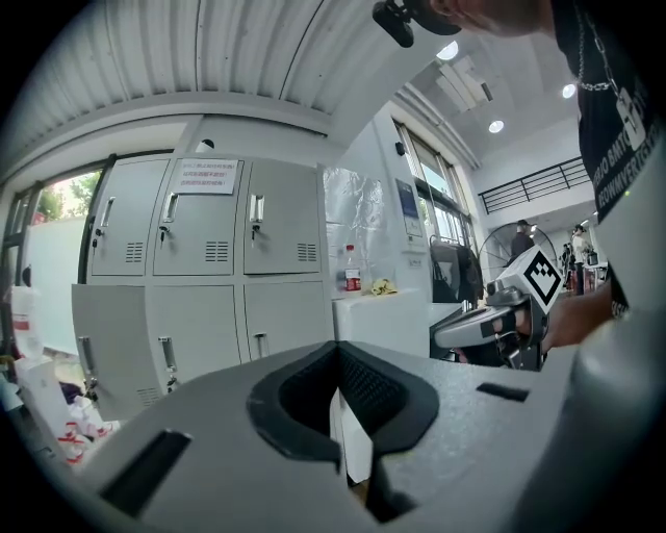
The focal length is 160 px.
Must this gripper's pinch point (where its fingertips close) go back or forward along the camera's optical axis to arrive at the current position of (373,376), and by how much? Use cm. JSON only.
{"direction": "back", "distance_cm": 4.4}

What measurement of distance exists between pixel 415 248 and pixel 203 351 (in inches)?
71.43

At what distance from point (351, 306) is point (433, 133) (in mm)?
5077

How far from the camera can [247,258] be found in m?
0.445

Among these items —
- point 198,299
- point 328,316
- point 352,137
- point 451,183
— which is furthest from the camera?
point 451,183

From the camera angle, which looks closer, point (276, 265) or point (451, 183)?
point (276, 265)

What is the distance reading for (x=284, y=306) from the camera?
483 mm

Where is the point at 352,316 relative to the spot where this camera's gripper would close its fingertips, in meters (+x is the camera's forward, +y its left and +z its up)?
(0.417, -0.054, -0.123)

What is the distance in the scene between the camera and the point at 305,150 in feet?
3.631

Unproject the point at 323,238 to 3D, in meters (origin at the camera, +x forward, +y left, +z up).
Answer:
(0.584, 0.043, 0.102)

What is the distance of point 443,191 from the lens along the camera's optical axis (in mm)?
2964

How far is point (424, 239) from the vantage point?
5.531ft

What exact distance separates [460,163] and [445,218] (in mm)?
3292

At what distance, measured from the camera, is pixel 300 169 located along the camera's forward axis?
1.884 ft

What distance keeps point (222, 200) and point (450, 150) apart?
6036 mm

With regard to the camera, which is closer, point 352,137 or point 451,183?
point 352,137

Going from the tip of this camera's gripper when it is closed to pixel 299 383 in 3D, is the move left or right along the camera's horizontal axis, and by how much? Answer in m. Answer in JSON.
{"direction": "left", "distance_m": 0.025}

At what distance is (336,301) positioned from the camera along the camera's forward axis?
0.610 meters

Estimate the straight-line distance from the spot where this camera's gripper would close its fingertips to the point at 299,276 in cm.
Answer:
43.1

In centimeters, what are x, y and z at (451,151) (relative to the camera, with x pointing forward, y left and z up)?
(357.2, -363.6, 358.2)

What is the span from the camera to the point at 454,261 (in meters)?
1.565

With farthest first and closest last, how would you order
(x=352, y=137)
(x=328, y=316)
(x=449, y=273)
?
(x=449, y=273), (x=352, y=137), (x=328, y=316)

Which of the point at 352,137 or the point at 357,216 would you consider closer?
the point at 357,216

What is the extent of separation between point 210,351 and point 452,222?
4208 mm

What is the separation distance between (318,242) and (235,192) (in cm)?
34.3

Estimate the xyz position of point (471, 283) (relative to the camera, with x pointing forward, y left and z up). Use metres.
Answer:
(1.424, -1.538, -0.198)

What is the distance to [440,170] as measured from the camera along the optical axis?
344.0 cm
